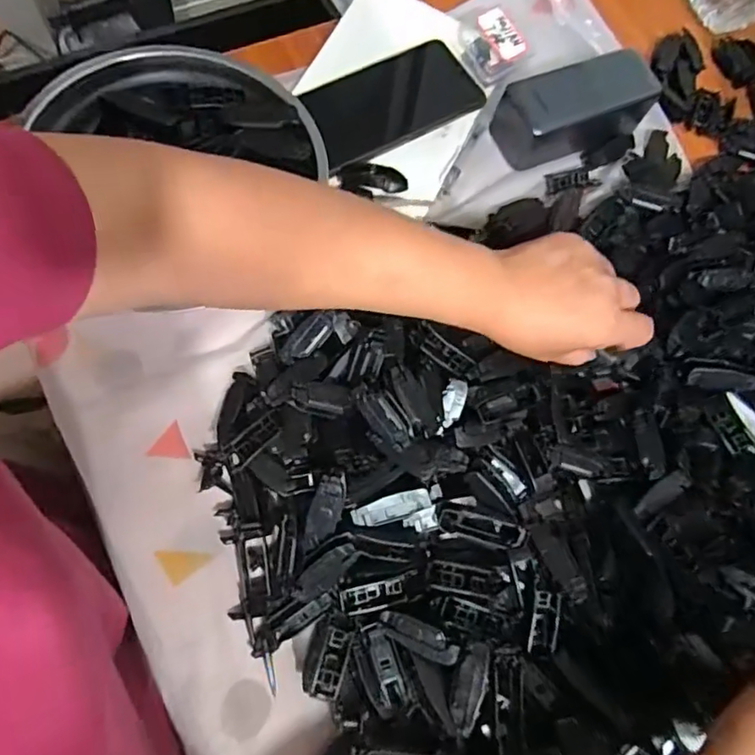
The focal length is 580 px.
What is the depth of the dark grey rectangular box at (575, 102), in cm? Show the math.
Opposite edges: (491, 136), (660, 83)
Real size ≈ 14.7 cm
Size in the image = sqrt((660 - 491)^2 + (136 - 83)^2) = 177 px
Depth = focal length * real size / size in the image = 580 * 14.7 / 177 = 48.2 cm
